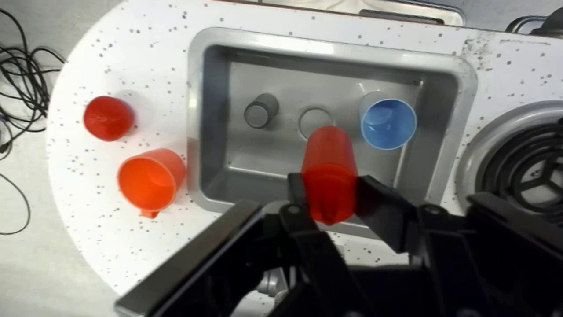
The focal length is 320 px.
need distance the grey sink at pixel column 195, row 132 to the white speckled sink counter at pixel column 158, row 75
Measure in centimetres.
6.5
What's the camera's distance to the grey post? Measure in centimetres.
32.0
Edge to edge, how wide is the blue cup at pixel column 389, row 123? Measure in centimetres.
4.9
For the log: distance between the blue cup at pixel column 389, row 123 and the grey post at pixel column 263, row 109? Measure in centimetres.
12.2
